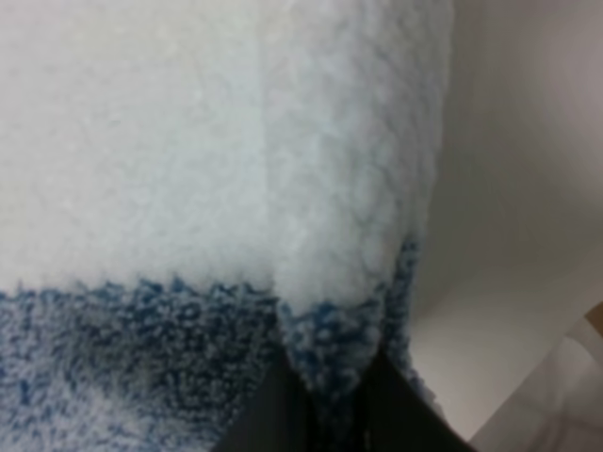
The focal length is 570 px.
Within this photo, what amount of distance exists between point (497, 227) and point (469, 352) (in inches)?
1.66

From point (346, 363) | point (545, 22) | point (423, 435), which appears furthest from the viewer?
point (545, 22)

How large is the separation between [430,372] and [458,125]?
0.259 feet

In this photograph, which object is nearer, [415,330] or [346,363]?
[346,363]

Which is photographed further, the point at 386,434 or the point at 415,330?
the point at 415,330

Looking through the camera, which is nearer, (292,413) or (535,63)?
(292,413)

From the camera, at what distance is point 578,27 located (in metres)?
0.154

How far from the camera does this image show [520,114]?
0.161 metres

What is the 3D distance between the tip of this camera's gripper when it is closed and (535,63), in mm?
100

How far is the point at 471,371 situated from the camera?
18.7 centimetres

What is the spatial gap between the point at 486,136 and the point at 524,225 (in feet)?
0.106

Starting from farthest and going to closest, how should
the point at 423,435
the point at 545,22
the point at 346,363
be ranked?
the point at 545,22, the point at 346,363, the point at 423,435

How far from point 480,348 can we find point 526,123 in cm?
7.3

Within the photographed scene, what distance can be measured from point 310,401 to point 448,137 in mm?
92

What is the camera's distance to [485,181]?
16.9 cm

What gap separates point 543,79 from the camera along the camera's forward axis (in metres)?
0.157

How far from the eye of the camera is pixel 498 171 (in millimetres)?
168

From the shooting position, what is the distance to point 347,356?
103 mm

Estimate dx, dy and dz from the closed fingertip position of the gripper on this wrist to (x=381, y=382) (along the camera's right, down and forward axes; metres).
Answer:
(0.009, -0.005, -0.028)

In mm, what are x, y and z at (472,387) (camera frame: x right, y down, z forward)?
(55, 52, 189)

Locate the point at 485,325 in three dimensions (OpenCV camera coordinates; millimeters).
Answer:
(58, 31, 184)

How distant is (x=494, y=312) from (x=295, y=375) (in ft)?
0.342

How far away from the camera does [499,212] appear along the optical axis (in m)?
0.174

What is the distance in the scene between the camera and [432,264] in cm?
17.5

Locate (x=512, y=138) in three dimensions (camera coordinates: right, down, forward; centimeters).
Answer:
(5.9, -2.6, 16.4)

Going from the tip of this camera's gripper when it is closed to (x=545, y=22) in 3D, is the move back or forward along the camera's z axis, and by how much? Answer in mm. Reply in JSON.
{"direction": "forward", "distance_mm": 29}
